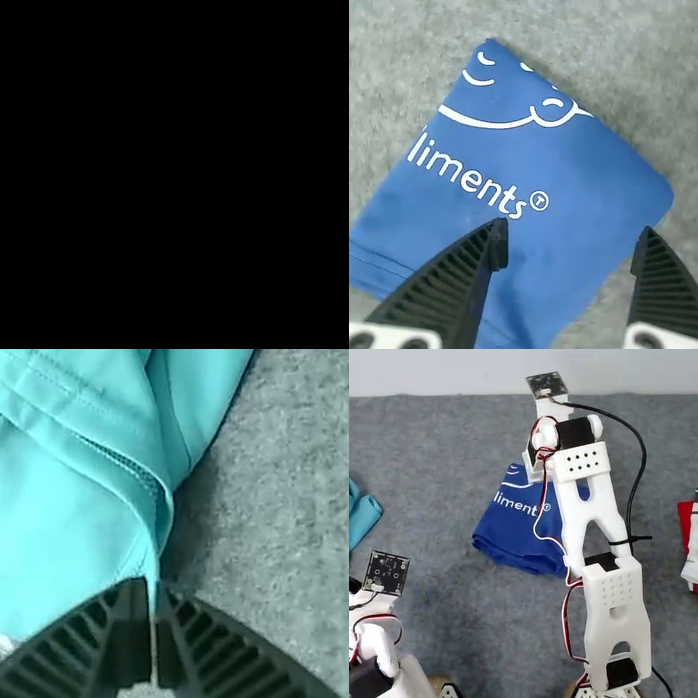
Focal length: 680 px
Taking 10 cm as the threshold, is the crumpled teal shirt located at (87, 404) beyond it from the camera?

yes

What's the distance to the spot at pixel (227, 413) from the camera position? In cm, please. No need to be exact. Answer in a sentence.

The spot at pixel (227, 413) sits 26 cm from the camera.

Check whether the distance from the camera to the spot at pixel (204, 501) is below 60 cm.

yes

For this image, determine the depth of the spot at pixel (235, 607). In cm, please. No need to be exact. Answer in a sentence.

The camera depth at the spot at pixel (235, 607) is 23 cm.

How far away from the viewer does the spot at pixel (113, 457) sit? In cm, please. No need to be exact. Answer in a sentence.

The picture puts the spot at pixel (113, 457) at a depth of 24 cm.

